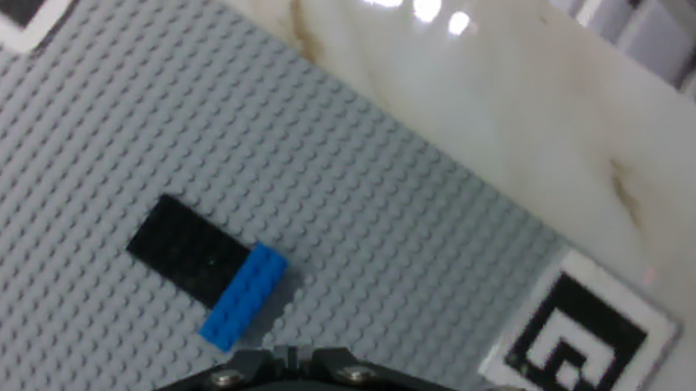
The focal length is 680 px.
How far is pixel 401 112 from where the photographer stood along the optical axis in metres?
0.322

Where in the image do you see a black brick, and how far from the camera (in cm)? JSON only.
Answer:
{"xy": [184, 250], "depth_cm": 30.7}

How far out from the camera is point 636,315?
0.334m

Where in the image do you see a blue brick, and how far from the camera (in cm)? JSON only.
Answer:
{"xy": [244, 296], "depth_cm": 30.4}

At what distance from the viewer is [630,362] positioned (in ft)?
1.094

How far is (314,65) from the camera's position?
1.038 ft

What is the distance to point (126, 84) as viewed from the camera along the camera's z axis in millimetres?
307

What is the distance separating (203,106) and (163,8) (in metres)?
0.049

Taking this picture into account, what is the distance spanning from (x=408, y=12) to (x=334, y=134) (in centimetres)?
6.8

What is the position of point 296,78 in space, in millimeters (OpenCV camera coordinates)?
(-24, -55, 315)

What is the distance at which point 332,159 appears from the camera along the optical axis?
0.319 meters

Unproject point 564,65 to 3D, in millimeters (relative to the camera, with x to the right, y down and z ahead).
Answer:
(103, -62, 332)

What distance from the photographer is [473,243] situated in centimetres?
32.5

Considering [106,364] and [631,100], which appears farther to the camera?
[631,100]

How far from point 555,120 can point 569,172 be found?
2.5cm

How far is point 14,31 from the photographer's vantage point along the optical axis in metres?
0.302

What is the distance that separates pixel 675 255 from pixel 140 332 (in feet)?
0.828

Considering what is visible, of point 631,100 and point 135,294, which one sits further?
point 631,100
